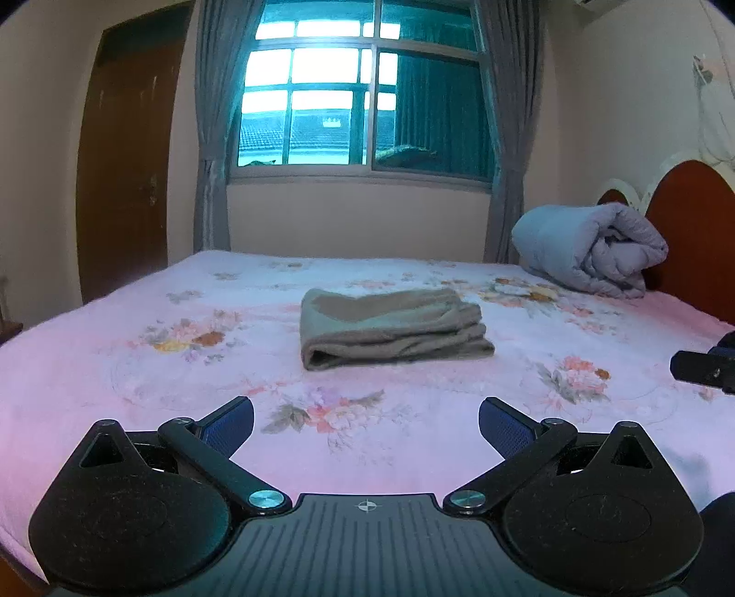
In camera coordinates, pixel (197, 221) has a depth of 5 ft.
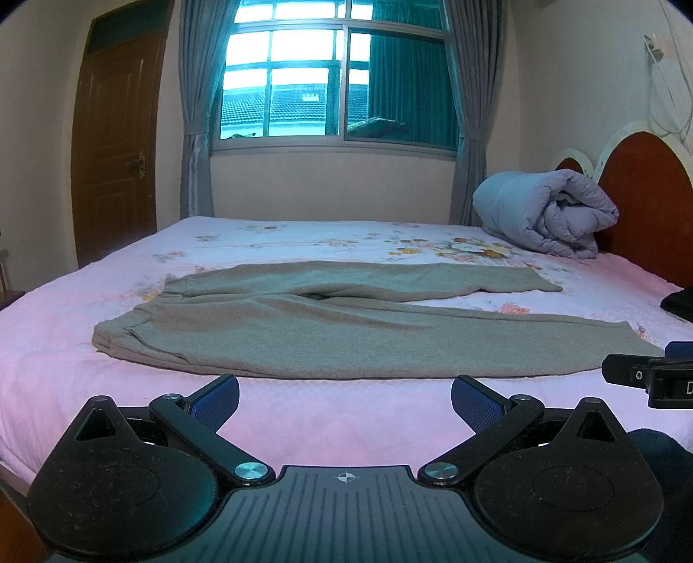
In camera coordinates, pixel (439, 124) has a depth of 6 ft.
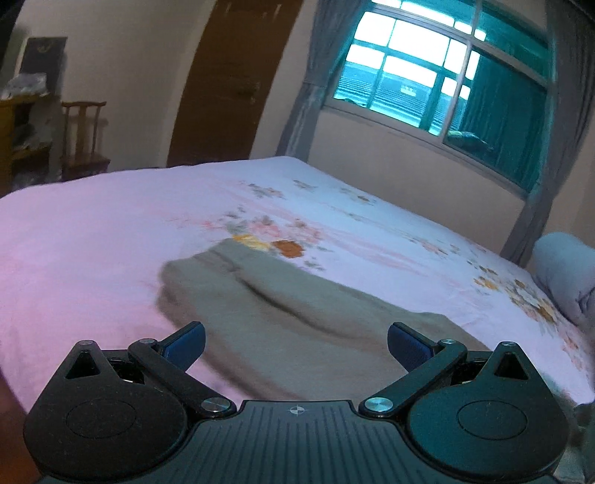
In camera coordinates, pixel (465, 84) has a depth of 5 ft.
